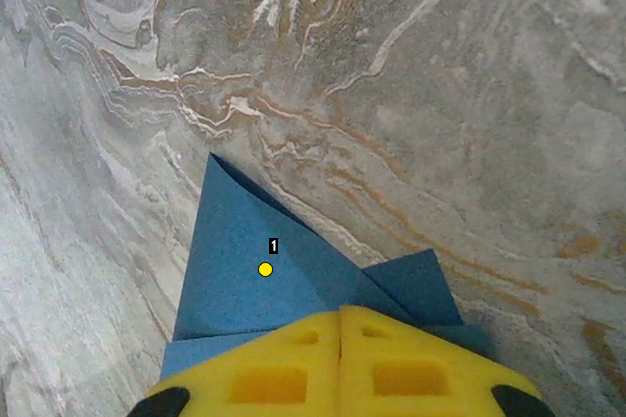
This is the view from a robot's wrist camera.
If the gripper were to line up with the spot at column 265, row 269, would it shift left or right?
left
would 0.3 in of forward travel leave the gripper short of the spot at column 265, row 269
yes
